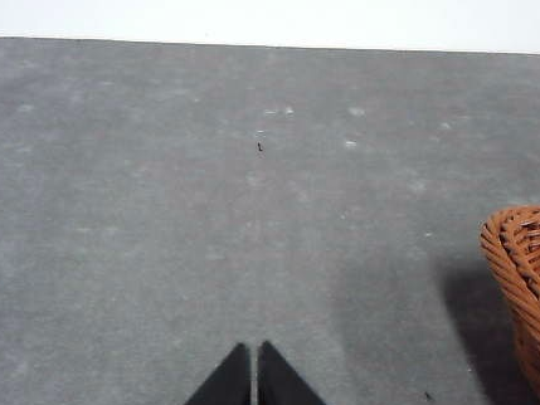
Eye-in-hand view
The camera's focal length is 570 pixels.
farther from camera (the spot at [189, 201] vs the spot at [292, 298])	spot at [189, 201]
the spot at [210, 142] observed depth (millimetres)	486
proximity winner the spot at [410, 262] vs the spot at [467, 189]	spot at [410, 262]
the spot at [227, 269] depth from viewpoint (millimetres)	340
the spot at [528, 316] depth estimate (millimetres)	226
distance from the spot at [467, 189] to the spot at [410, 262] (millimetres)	114
